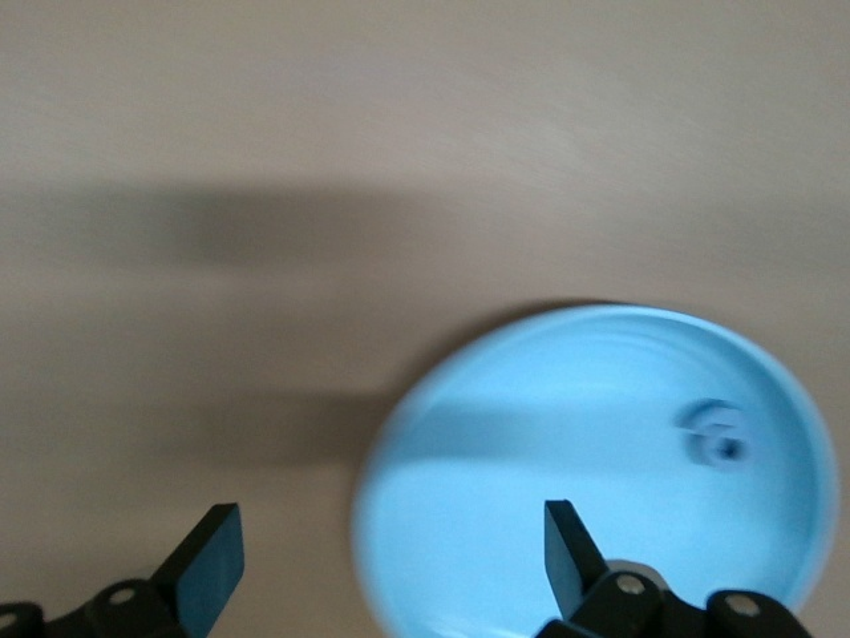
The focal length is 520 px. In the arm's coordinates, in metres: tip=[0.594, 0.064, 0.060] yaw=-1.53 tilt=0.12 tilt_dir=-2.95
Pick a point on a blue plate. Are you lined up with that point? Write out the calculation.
Blue plate: pixel (685, 445)
Spot straight below the gripper: (397, 448)
Error right in the image: about 0.130 m
Error up in the image: about -0.014 m
Image right, in the arm's axes = (cos(yaw), sin(yaw)) = (cos(-1.53), sin(-1.53)) = (0.041, -0.999)
Image up, in the arm's axes = (-sin(yaw), cos(yaw)) = (0.999, 0.041)
Move = error right * image right + error up * image up = 0.130 * (0.041, -0.999) + (-0.014) * (0.999, 0.041) = (-0.009, -0.130) m
New position = tip + move = (0.594, 0.064) + (-0.009, -0.130) = (0.585, -0.066) m
Length of the move = sqrt((-0.009)^2 + (-0.130)^2) = 0.130 m
Lined up (within 0.02 m)? 0.130 >= 0.02, so no
